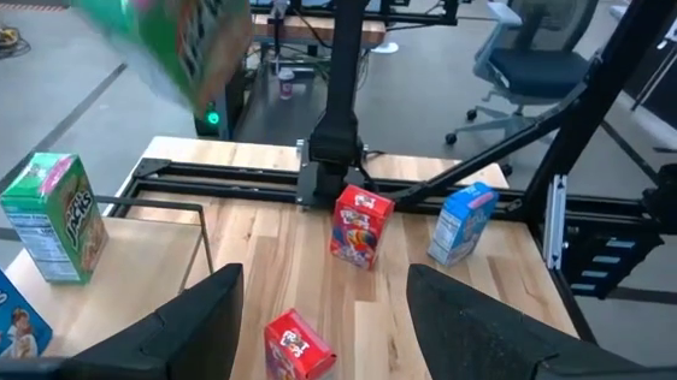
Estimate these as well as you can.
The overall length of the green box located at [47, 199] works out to 5.2 inches.
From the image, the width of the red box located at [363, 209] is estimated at 2.9 inches.
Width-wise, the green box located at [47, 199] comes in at 3.1 inches.
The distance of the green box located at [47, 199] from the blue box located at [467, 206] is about 20.2 inches.
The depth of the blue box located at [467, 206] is 22.0 inches.
